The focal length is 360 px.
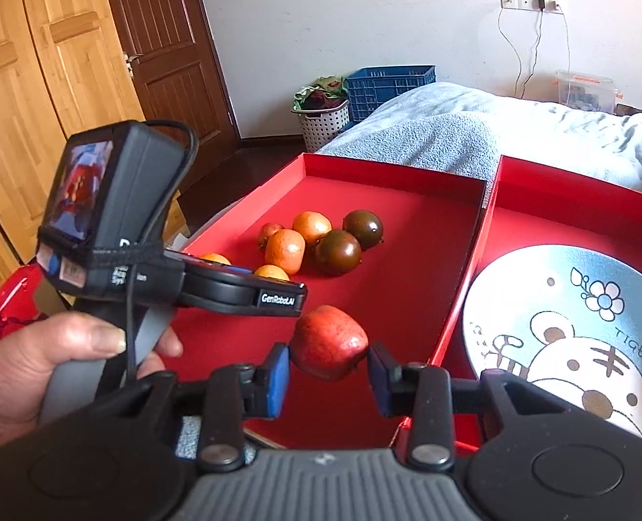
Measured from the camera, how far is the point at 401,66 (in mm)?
1806

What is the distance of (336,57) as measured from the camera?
1.965m

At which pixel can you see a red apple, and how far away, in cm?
(329, 343), 13.3 cm

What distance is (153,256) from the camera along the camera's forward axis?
5.68 inches

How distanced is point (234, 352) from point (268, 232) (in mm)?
125

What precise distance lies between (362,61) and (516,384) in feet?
7.276

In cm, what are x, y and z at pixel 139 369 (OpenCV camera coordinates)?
(-10.0, 6.0, 17.5)

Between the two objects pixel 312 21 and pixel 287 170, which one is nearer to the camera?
pixel 287 170

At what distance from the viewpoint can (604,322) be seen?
225 mm

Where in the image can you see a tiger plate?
(588, 348)

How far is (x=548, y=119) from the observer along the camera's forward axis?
788 millimetres

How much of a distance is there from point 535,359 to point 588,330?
0.063m

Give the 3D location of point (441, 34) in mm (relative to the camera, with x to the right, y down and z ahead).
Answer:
(653, -1237, 1610)

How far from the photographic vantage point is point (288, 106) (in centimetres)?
232.3

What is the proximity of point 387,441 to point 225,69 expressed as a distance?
2716mm

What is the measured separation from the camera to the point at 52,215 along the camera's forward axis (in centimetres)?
15.2

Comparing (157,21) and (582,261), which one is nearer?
(582,261)

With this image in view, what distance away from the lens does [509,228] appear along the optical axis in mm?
344

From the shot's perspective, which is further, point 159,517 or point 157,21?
point 157,21
